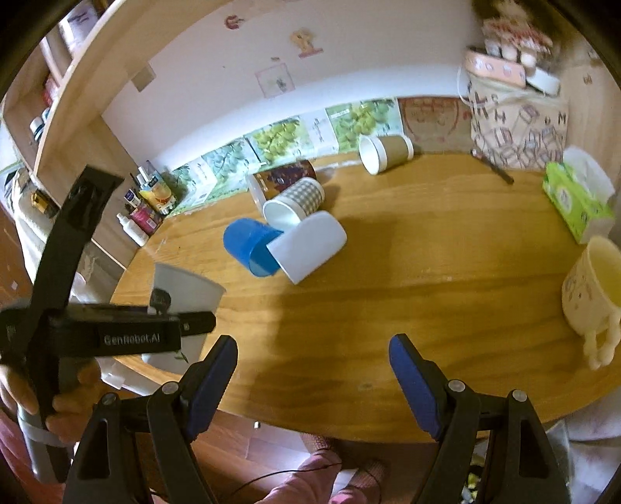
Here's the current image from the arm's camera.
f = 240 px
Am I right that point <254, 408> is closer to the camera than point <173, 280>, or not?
No

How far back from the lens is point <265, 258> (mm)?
320 mm

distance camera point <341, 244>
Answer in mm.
303 mm

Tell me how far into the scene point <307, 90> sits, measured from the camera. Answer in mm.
394 mm

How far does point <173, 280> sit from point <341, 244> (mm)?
204 mm

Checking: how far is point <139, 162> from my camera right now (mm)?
574 mm

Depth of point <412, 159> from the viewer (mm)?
396 mm

